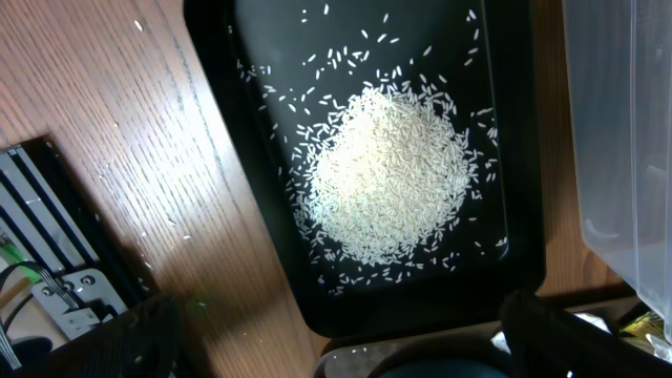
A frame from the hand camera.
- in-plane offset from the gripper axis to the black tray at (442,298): right 9cm, down 14cm
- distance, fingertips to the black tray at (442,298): 22cm
